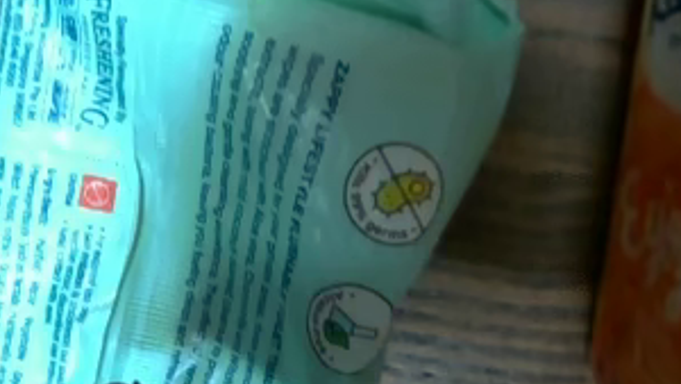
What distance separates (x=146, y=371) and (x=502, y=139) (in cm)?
6.7

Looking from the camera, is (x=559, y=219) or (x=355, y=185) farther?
(x=559, y=219)

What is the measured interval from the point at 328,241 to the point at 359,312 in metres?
0.012

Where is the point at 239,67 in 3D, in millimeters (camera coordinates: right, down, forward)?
(-14, -17, 98)

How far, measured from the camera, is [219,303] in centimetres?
10.8

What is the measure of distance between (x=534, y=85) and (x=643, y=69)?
0.017m

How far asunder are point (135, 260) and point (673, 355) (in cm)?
7.3

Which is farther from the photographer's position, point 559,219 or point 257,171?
point 559,219

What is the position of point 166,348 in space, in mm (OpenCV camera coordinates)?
(-26, 24, 111)

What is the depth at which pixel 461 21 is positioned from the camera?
101 mm

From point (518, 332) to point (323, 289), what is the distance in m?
0.040

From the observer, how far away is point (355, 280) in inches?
4.15

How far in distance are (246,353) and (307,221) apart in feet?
0.074

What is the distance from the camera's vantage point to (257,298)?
0.107 m

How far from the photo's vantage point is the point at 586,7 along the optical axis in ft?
0.379

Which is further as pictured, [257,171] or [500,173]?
[500,173]

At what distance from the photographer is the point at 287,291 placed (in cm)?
10.7

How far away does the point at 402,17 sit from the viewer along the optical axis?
0.330 feet

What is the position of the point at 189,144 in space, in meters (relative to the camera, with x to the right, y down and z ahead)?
(-0.021, -0.007, 0.103)

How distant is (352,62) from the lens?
0.097m

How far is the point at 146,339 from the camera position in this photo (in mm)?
111
